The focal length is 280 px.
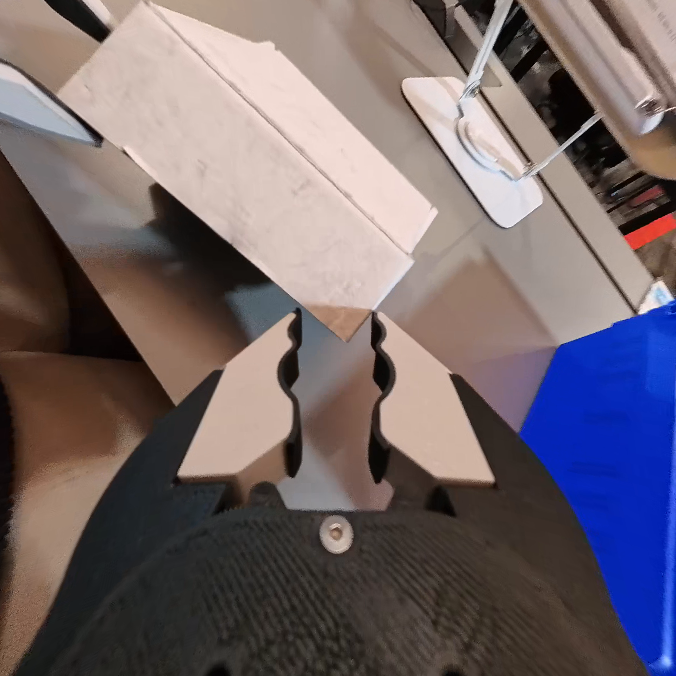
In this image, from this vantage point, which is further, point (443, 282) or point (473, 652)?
point (443, 282)

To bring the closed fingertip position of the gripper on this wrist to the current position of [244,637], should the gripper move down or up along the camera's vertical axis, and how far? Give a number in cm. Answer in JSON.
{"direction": "down", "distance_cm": 5.6}

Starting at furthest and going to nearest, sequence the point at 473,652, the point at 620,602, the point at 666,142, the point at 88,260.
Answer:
the point at 666,142 → the point at 88,260 → the point at 620,602 → the point at 473,652

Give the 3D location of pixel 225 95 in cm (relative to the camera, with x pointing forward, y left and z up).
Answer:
(11.9, 4.7, 10.1)

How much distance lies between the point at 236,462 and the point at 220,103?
0.140 meters

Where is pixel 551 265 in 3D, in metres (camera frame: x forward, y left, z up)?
(0.377, -0.284, 0.096)

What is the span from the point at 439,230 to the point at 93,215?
280mm

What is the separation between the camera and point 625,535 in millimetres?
133

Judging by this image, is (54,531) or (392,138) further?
(392,138)

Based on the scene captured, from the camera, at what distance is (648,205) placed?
281.4 cm

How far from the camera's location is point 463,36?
1.624ft

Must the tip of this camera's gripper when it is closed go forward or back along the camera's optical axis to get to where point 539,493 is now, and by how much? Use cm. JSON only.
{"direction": "back", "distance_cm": 9.3}

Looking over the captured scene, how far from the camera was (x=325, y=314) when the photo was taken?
0.135 meters

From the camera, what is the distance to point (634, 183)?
3.018 meters

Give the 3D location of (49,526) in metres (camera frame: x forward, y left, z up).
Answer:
(0.166, 0.169, -0.111)

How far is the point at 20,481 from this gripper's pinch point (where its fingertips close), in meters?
0.210

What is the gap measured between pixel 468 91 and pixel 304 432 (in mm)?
478

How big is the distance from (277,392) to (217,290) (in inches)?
4.55

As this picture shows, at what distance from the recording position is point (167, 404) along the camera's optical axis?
22.0 centimetres

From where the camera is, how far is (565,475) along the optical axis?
0.183 metres

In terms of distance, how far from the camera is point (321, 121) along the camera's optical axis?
0.159 metres

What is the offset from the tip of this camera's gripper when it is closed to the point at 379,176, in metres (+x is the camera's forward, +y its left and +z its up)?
(0.016, -0.025, 0.081)

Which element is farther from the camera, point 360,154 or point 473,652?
point 360,154

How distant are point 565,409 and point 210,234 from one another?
300 mm

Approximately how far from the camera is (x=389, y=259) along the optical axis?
0.135 meters

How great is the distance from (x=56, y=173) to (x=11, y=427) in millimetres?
150

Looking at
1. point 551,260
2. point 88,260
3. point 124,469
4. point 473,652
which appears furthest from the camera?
point 551,260
